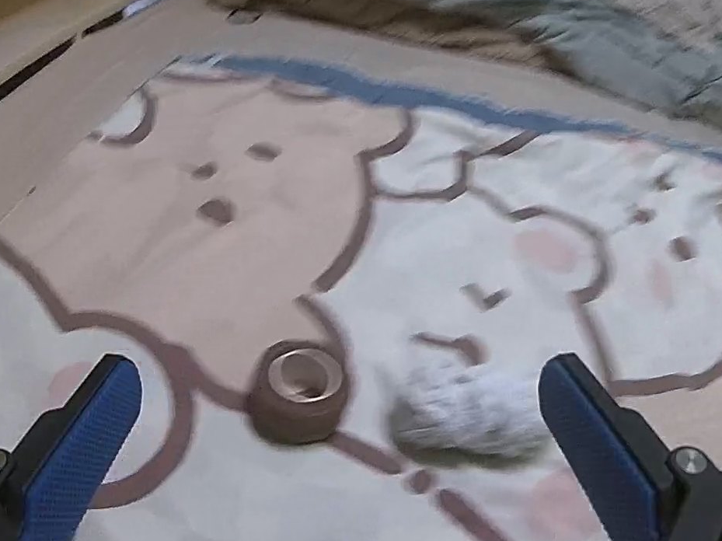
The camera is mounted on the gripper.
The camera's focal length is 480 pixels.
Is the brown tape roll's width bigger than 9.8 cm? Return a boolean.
false

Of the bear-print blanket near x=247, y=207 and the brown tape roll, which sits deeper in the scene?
the bear-print blanket

